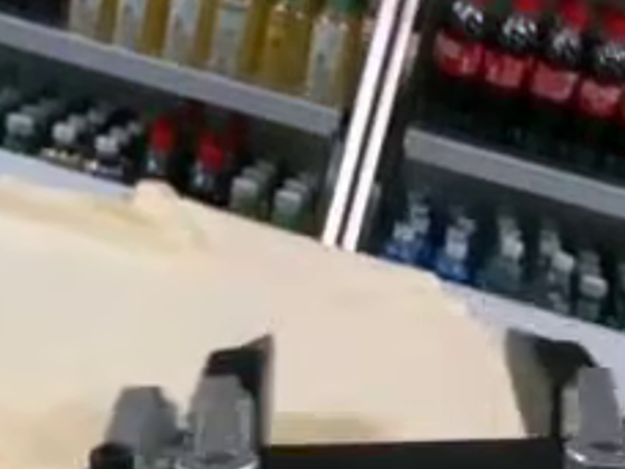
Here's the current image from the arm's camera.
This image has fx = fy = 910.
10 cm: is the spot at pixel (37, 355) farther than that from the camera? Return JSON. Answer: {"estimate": true}
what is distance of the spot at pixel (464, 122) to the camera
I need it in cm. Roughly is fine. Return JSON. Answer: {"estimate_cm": 134}
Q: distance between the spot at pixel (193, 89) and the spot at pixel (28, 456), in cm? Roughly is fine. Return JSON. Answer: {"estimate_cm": 111}
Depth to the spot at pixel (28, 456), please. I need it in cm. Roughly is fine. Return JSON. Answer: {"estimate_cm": 30}
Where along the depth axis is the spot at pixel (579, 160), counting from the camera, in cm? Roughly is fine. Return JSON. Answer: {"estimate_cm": 132}
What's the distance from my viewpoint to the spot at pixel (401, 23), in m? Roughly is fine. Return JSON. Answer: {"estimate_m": 1.19}
